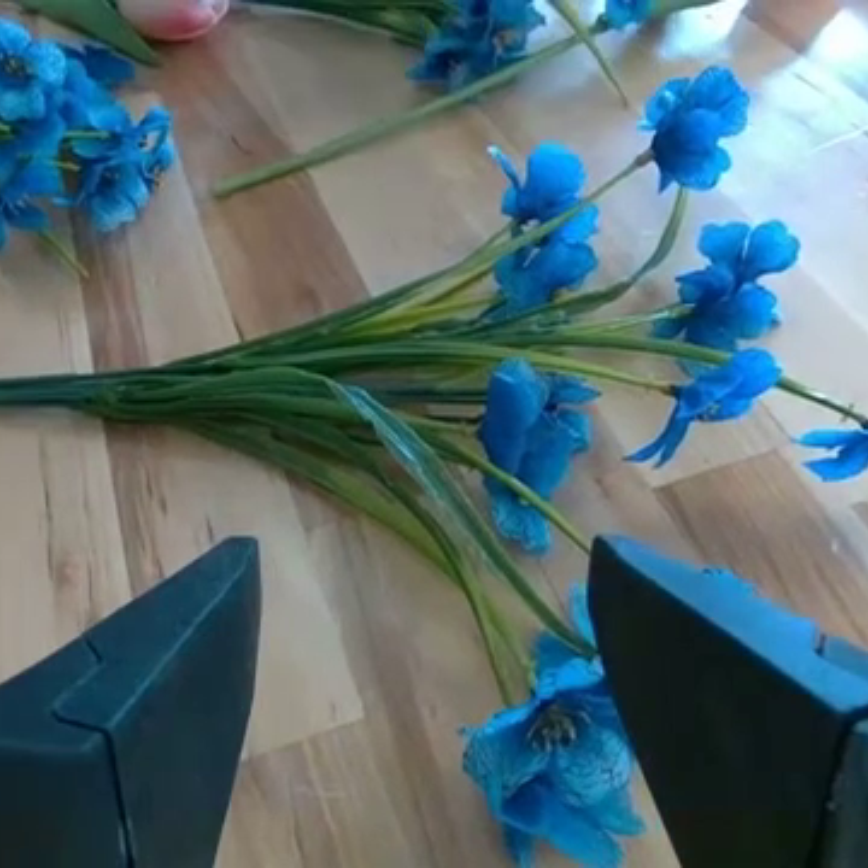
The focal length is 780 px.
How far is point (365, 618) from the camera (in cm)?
18.2
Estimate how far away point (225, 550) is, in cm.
10.0
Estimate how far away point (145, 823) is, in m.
0.065
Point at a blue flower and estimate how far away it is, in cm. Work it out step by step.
Position in the image: (698, 109)
Edges: (685, 80), (716, 179)
Size in pixels = sqrt((716 - 685)**2 + (179 - 80)**2) = 104 px
Physical size ~ 2.9 cm
Distance from the camera = focal length * physical size / size in pixels = 780 * 2.9 / 104 = 21.8 cm
